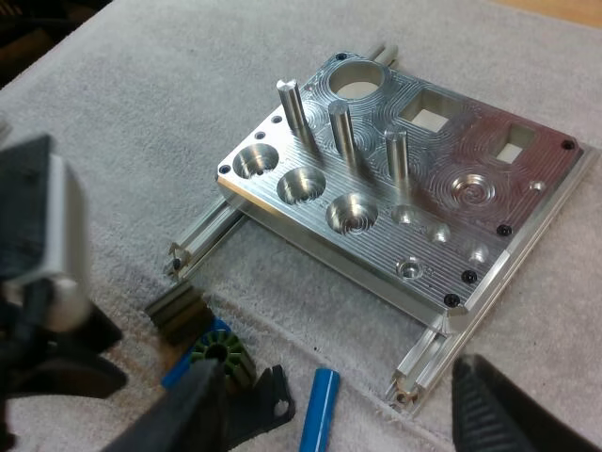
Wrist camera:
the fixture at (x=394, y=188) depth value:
44 centimetres.
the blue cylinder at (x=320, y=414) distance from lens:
40 centimetres.
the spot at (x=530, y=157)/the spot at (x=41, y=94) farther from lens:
The spot at (x=41, y=94).
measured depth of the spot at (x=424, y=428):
39 centimetres.
